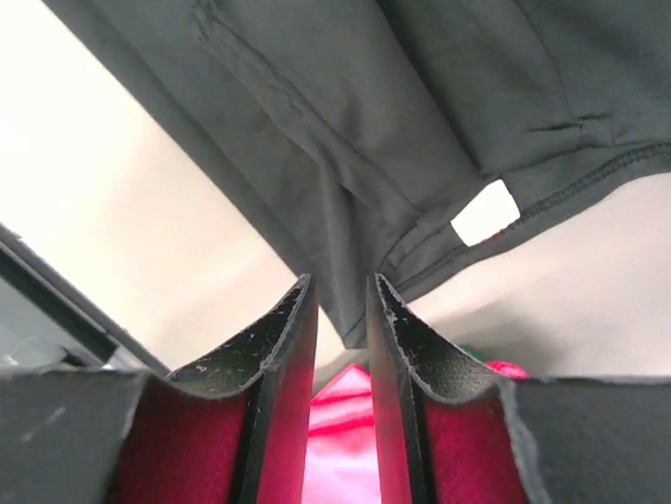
Sweeping right in the camera image, does the gripper travel toward or away from the small white tag @ (x=491, y=212)?
toward
Want the small white tag @ (x=491, y=212) farther from the image centre? Push it from which side, left or right?
left
